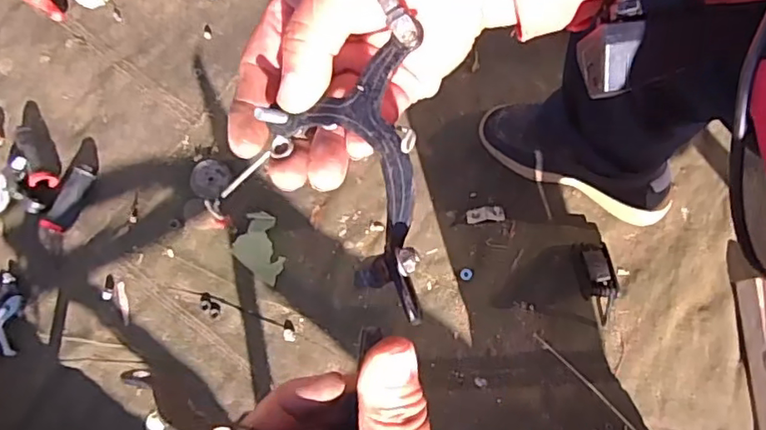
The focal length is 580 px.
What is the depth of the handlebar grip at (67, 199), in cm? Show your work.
Opposite edges: (88, 166), (49, 232)
Real size ≈ 11.0 cm
Size in pixels = √((88 - 49)² + (232 - 166)²) = 77 px
Distance from the camera = focal length × real size / size in pixels = 580 × 11.0 / 77 = 82.9 cm
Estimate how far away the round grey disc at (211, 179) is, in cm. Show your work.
Opposite edges: (211, 157), (211, 201)
Real size ≈ 6.4 cm
Size in pixels = 201 - 157 = 44 px
Distance from the camera = focal length × real size / size in pixels = 580 × 6.4 / 44 = 84.4 cm
